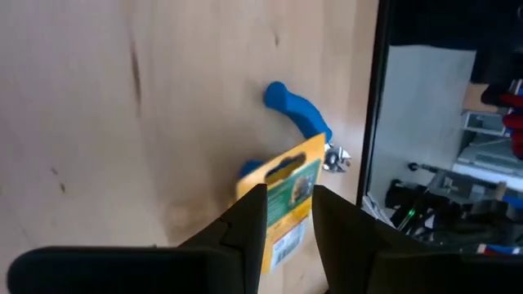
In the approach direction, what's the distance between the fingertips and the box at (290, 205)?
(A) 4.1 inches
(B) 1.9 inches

B

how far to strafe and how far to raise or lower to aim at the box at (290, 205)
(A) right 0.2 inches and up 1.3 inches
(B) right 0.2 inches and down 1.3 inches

B

